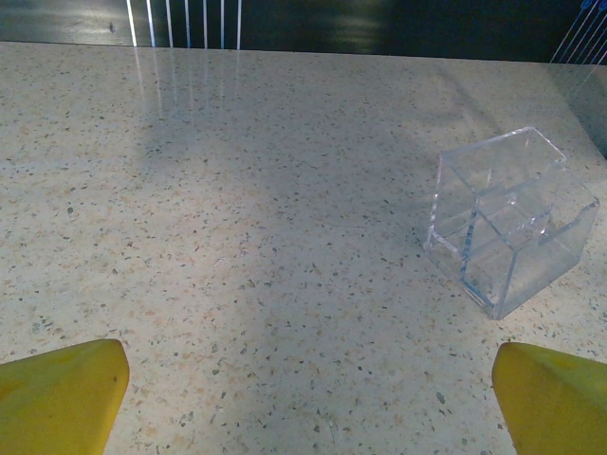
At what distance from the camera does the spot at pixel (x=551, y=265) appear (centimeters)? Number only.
24.2
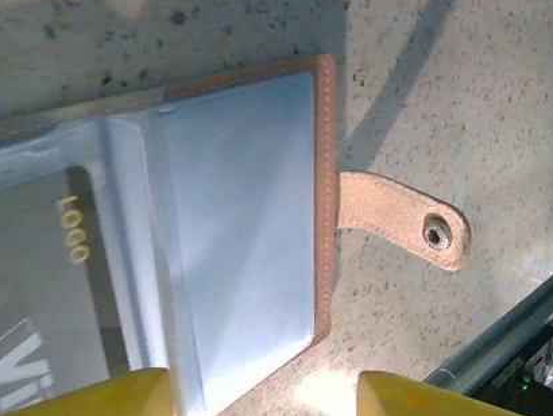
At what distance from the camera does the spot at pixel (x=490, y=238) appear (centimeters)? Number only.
30.5
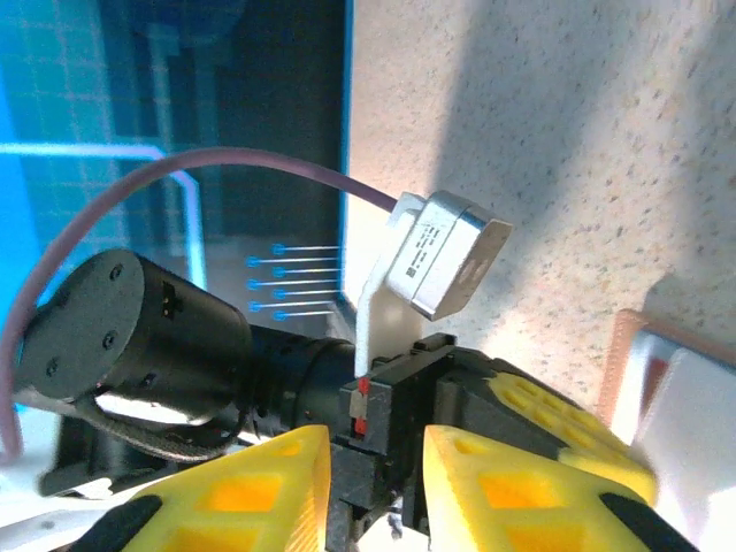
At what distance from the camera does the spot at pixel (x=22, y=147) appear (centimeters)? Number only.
55.6
